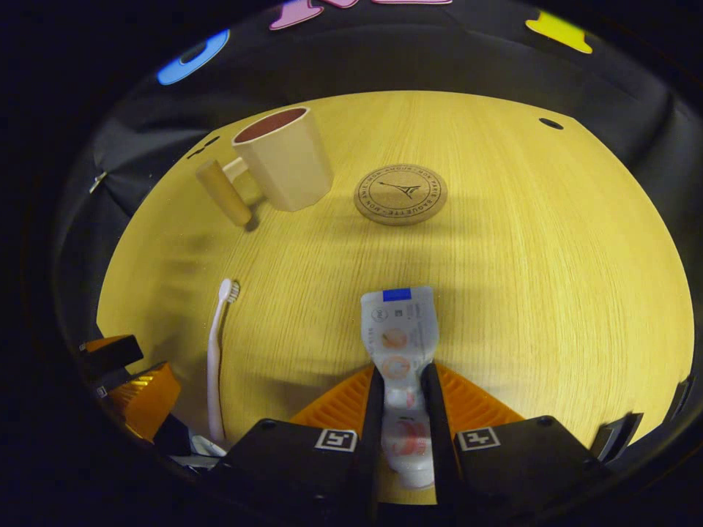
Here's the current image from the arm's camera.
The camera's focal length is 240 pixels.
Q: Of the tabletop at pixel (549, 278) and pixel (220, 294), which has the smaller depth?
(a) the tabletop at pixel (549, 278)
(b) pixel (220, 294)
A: a
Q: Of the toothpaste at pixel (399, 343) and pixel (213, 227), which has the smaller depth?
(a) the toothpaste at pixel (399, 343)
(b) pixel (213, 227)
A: a
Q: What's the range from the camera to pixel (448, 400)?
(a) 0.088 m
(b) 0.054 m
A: a
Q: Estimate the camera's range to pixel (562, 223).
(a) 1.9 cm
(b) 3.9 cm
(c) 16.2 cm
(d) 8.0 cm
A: c
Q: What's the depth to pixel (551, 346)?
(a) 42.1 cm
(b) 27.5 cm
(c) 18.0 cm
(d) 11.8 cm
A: d
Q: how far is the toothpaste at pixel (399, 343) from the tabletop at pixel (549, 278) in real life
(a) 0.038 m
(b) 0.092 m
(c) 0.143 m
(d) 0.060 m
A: c
